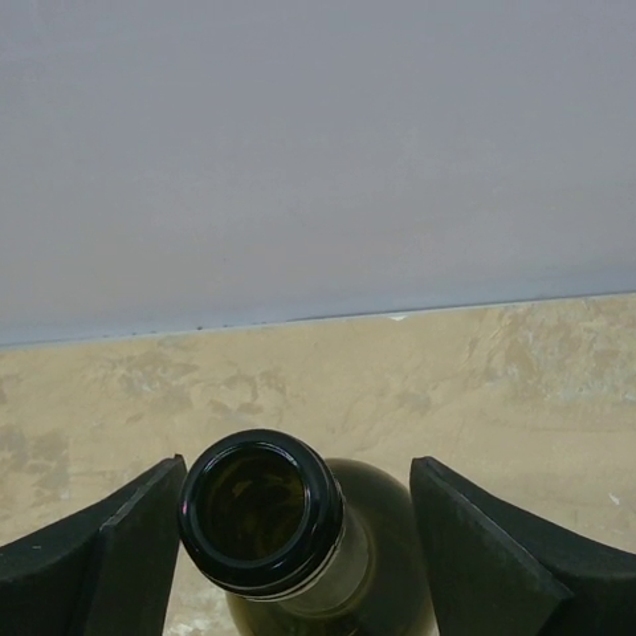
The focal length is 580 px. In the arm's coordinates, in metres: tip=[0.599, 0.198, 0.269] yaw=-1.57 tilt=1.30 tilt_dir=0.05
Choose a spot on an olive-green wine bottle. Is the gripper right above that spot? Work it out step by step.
Olive-green wine bottle: pixel (298, 535)
Going straight down, the gripper lands at: (372, 590)
Offset right in the picture ≈ 0.009 m, ignoring height (the point only appears left of the landing spot because of the viewpoint)
Offset up in the picture ≈ -0.027 m, ignoring height (the point only appears above the landing spot because of the viewpoint)
Picture right, in the arm's axes = (cos(yaw), sin(yaw)) = (cos(-1.57), sin(-1.57)) = (0.001, -1.000)
Picture up, in the arm's axes = (-sin(yaw), cos(yaw)) = (1.000, 0.001)
Move = offset right * picture right + offset up * picture up = 0.009 * (0.001, -1.000) + (-0.027) * (1.000, 0.001) = (-0.027, -0.009) m
Goal = tip + move = (0.599, 0.198) + (-0.027, -0.009) = (0.572, 0.189) m
Length of the move = sqrt((-0.027)^2 + (-0.009)^2) = 0.028 m
Lined up (within 0.02 m)? 0.028 >= 0.02, so no
